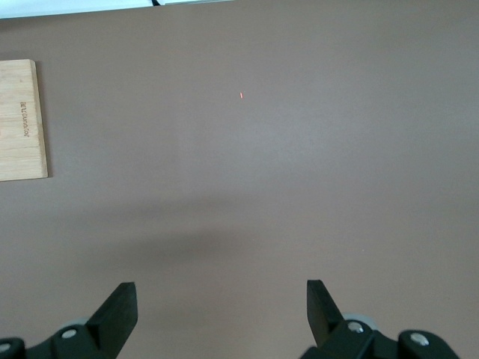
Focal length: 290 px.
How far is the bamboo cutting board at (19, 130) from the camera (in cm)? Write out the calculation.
Real size: about 23.5 cm
Opposite edges: (14, 60), (24, 178)
Size in the image = sqrt((24 - 14)^2 + (178 - 60)^2) = 118 px
Distance from the camera = focal length * real size / size in the image = 290 * 23.5 / 118 = 57.8 cm
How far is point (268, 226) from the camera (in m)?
0.60
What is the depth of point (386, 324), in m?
0.62
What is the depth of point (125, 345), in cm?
61.6
